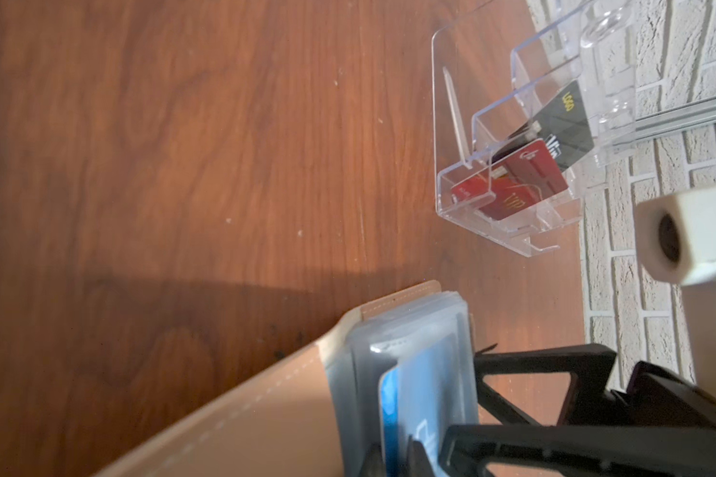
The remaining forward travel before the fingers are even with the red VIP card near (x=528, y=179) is 13.9 centimetres.
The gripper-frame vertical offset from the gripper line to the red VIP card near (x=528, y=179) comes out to 4.4 centimetres up.
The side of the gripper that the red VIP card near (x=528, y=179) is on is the right.
